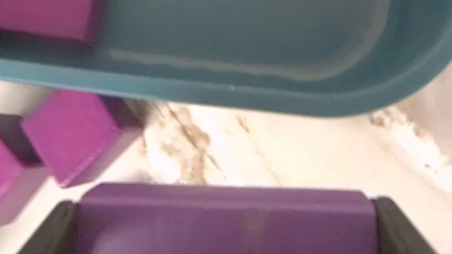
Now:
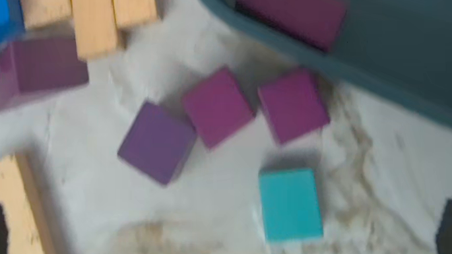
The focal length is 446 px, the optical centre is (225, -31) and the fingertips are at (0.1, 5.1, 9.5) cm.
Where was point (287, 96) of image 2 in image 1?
[56, 126]
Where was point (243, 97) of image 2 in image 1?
[6, 147]
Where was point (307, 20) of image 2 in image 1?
[54, 18]
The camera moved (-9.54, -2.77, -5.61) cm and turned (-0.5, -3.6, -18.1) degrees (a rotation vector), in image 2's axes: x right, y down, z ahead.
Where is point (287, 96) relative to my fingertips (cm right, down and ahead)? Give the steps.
Same point in image 1: (56, 126)
Lens distortion: small
Without the rotation = (56, 126) rotated by (0.5, 3.6, 18.1) degrees = (49, 64)
Shift in x = 49 - 287 = -238 px
Pixels from centre = 49 - 225 = -176 px
Depth = (focal length × move right - pixels from centre × move ahead) / shift = (446 × (-9.54) - (-176) × (-5.61)) / (-238) = (-4254.84 - 987.36) / (-238) = -5242.2 / (-238) = 22.0 cm
Right of the camera ≈ 3.1 cm
Down from the camera ≈ 5.9 cm
From the fingertips = (right, down, depth) - fingertips = (3.1, 5.9, 22.0) - (0.1, 5.1, 9.5) = (3.0, 0.8, 12.5) cm
Between the fingers? no
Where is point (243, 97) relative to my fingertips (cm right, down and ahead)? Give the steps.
Same point in image 1: (6, 147)
Lens distortion: small
Without the rotation = (6, 147) rotated by (0.5, 3.6, 18.1) degrees = (-2, 67)
Shift in x = -2 - 243 = -245 px
Pixels from centre = -2 - 225 = -227 px
Depth = (focal length × move right - pixels from centre × move ahead) / shift = (446 × (-9.54) - (-227) × (-5.61)) / (-245) = (-4254.84 - 1273.47) / (-245) = -5528.31 / (-245) = 22.6 cm
Right of the camera ≈ 0.9 cm
Down from the camera ≈ 6.0 cm
From the fingertips = (right, down, depth) - fingertips = (0.9, 6.0, 22.6) - (0.1, 5.1, 9.5) = (0.8, 0.9, 13.1) cm
Between the fingers? no
